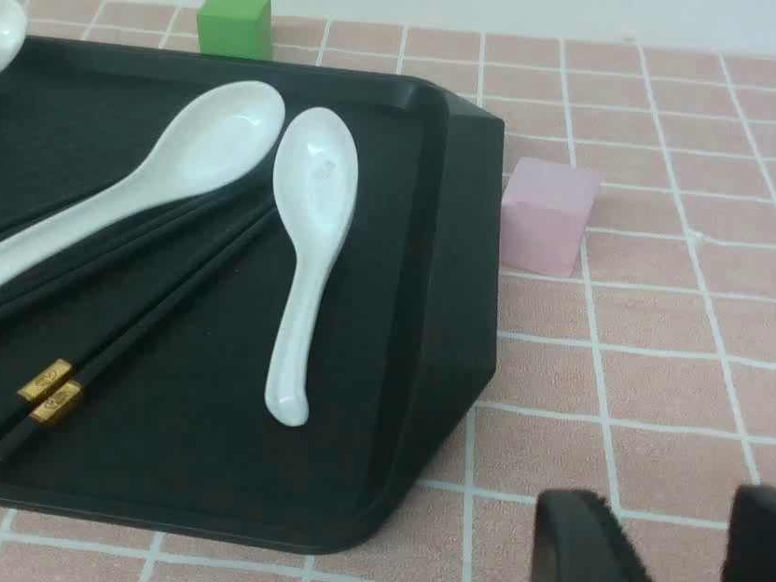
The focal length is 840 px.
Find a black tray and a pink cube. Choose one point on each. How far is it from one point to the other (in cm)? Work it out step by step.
Black tray: pixel (173, 458), depth: about 29.7 cm
Pink cube: pixel (550, 192), depth: about 35.6 cm
Offset in the image plane: about 18.1 cm
Depth offset = 35.6 - 29.7 = 5.9 cm
Total distance = sqrt(offset in the image plane^2 + depth offset^2) = sqrt(18.1^2 + 5.9^2) = 19.0 cm
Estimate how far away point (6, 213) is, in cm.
39.5
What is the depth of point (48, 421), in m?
0.30
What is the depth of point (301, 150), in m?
0.39
